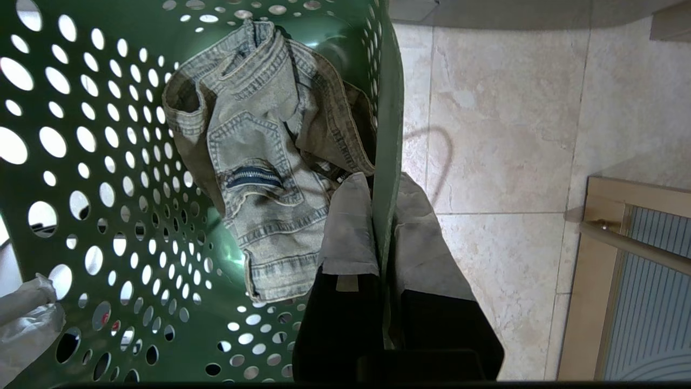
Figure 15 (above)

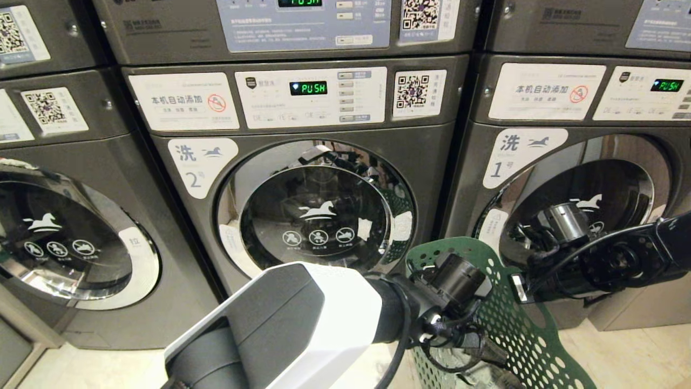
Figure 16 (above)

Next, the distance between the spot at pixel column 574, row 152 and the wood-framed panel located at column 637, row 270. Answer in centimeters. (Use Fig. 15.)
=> 28.2cm
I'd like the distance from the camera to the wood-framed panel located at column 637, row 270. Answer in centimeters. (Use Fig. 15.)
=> 69.3cm
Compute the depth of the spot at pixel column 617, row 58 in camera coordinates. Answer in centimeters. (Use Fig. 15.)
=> 74.4cm
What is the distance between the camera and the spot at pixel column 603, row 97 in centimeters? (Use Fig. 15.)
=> 76.4cm
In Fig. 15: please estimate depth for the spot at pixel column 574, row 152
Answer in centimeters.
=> 79.0cm
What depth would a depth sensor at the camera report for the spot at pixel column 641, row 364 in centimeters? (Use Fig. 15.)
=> 69.1cm
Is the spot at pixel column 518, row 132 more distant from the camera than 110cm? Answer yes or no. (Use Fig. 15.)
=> no
